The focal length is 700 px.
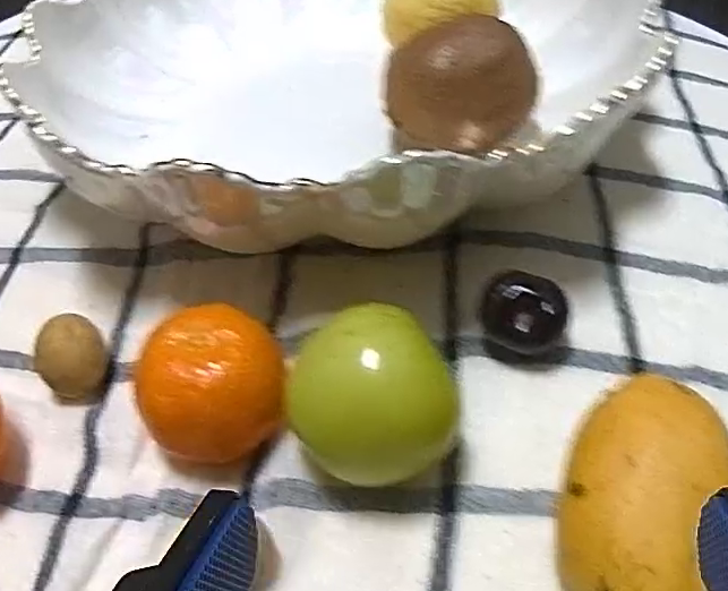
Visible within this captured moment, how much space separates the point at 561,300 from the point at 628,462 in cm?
6.8

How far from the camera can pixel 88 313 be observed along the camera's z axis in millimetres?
247

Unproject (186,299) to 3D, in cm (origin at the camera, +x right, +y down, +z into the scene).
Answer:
(-6.5, 0.1, 25.0)

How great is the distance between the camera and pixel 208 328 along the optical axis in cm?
19.5

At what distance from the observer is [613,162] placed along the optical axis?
29.1 cm

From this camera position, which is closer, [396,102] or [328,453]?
[328,453]

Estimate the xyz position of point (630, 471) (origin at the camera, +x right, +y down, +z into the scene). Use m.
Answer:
(0.064, 0.043, 0.157)

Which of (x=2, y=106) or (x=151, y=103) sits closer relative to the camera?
(x=151, y=103)

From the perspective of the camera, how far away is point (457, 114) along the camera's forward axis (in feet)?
0.848

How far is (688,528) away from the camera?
0.147 meters

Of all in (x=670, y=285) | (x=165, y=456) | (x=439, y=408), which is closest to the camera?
(x=439, y=408)

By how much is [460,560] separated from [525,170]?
0.117 meters

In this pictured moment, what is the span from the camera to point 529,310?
0.212 meters

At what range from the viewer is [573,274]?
0.248 meters

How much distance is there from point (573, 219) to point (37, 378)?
21.1 centimetres

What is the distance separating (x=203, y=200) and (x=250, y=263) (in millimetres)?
64

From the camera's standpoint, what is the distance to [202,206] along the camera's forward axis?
0.202 m

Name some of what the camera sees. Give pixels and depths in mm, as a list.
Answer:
- mango (642, 515): 150 mm
